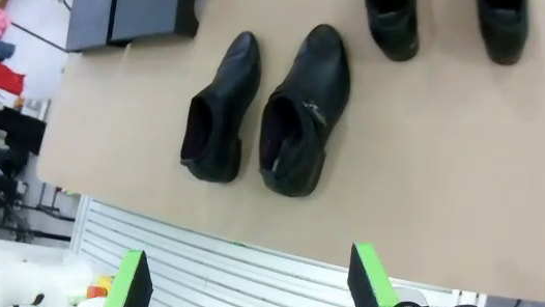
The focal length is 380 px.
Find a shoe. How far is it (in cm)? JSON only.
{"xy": [302, 113], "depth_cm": 47.8}
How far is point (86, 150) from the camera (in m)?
0.869
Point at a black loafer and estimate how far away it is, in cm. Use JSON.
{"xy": [212, 144], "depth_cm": 54.9}
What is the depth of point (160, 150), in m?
0.727
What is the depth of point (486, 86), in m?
0.433
